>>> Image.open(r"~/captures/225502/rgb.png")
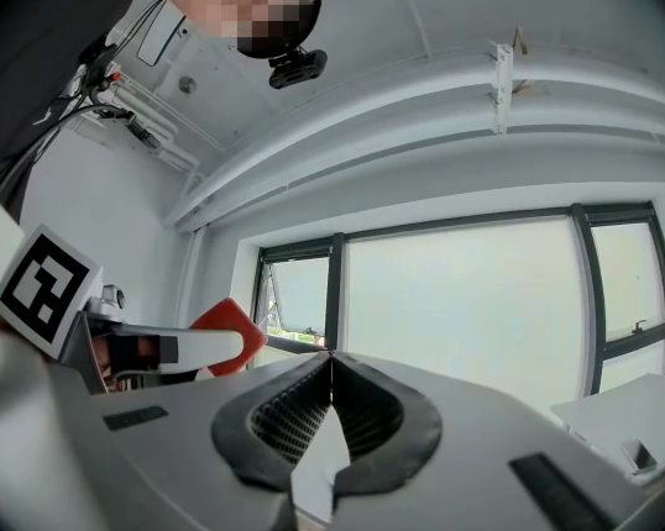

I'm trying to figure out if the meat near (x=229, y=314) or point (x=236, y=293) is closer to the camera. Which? meat near (x=229, y=314)
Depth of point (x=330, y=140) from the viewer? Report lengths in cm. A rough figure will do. 82
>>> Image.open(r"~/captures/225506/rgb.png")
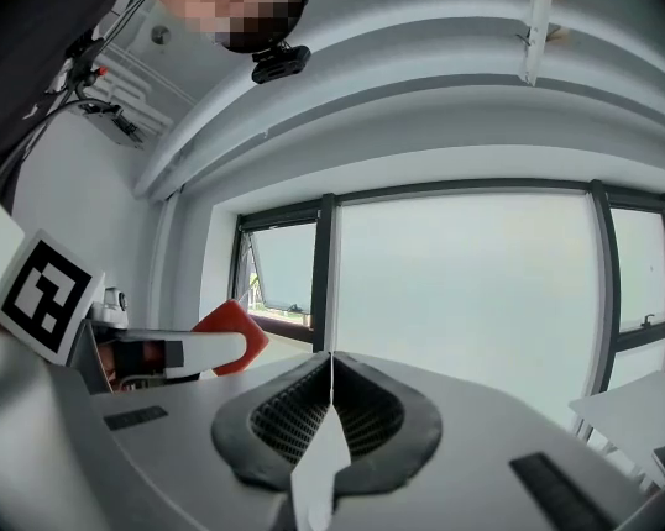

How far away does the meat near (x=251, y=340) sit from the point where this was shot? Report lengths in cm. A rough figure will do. 16
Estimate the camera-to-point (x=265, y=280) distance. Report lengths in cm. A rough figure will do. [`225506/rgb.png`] 157
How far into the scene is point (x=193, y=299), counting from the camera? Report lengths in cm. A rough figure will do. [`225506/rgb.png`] 129
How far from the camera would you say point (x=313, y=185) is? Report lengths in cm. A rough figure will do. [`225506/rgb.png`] 100
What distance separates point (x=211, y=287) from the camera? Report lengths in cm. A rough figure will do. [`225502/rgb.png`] 170
